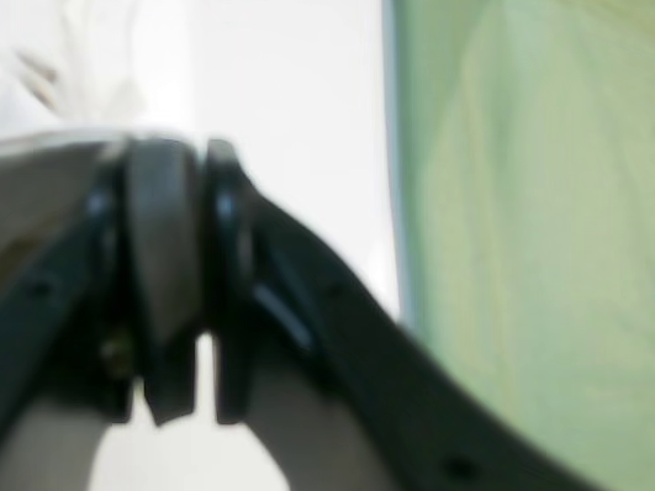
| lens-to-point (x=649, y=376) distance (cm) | 32.1 |
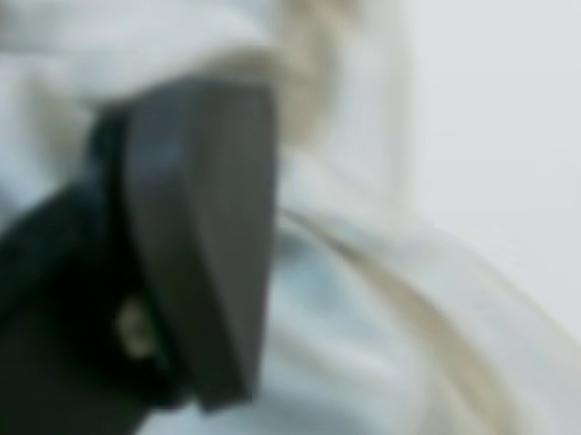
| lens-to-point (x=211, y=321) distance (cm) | 9.1 |
